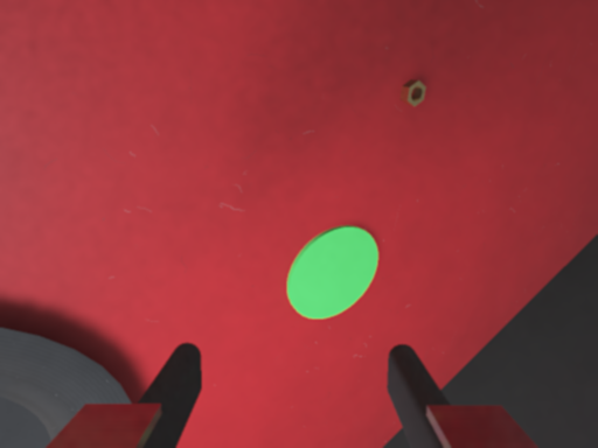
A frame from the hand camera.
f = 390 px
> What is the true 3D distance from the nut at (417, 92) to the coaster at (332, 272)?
Straight line: 15.8 cm.
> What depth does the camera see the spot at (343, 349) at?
38.9 cm from the camera.
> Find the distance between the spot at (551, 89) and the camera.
It's about 37.7 cm away.
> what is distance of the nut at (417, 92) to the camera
The camera is 29.2 cm from the nut at (417, 92).
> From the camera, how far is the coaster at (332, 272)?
About 32.8 cm.
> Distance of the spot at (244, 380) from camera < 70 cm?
yes
